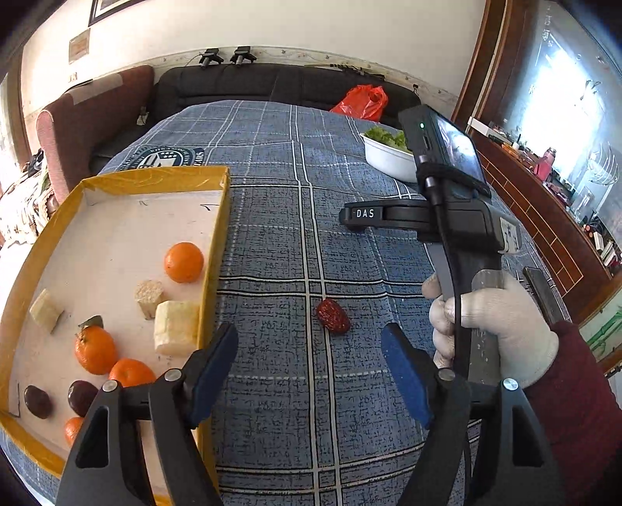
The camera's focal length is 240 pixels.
Operator: Of the red fruit seen at 331,313 or the orange seen at 184,259, which would a right-moving sweep hit last?
Robot: The red fruit
Operator: To crop the red fruit seen at 331,313 out of this picture while leaving the orange seen at 184,259 in, which edge, right or left, should the crop come from?
Robot: Right
